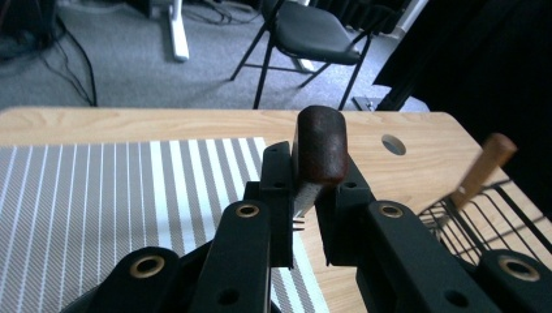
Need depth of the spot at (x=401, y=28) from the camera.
252.3 cm
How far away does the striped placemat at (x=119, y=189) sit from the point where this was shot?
29.4 cm
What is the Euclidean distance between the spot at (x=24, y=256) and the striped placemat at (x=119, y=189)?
9.0 cm
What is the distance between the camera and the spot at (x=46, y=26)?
117.2 cm
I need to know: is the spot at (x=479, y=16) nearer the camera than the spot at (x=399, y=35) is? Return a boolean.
True
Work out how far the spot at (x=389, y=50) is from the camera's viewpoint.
231.9 cm
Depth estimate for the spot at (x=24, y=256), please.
23.5 cm
